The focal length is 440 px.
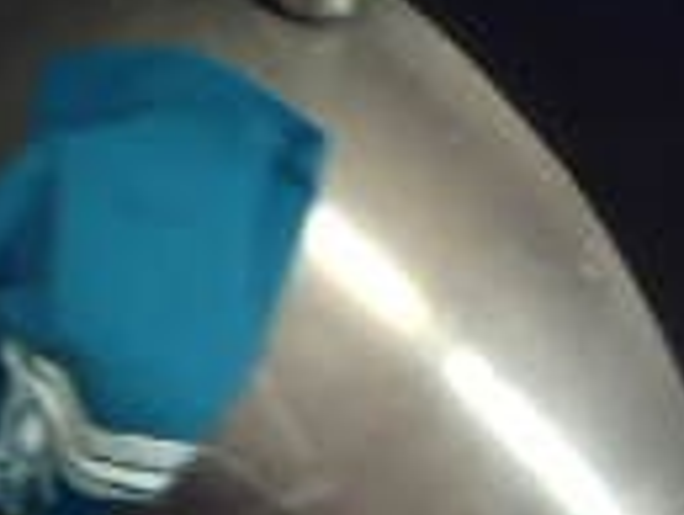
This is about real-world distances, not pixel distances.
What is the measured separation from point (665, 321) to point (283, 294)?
0.34 metres

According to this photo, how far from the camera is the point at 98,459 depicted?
22.3 centimetres

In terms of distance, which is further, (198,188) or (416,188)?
(416,188)

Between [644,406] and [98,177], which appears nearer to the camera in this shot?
[98,177]

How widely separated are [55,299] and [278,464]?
0.19 meters

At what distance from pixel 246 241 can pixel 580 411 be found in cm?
30.3

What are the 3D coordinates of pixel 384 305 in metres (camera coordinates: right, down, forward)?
(0.029, 0.033, 0.300)

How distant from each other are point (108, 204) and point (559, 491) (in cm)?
41.0

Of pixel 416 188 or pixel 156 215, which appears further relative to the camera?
pixel 416 188

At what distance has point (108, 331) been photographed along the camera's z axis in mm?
217

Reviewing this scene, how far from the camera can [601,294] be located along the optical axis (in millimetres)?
331

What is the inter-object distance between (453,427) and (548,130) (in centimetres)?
24.3

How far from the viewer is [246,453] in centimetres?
28.1

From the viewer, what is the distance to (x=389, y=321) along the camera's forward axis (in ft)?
0.98

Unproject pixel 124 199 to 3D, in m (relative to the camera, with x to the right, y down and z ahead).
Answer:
(-0.113, -0.037, 0.215)

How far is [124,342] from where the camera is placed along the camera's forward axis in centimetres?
22.0

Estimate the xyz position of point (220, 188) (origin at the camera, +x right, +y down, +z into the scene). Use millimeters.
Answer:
(-65, -40, 234)

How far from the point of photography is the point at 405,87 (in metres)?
0.31

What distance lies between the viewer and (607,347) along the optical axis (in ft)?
1.08

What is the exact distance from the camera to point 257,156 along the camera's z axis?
0.24 meters

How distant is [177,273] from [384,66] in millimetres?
206
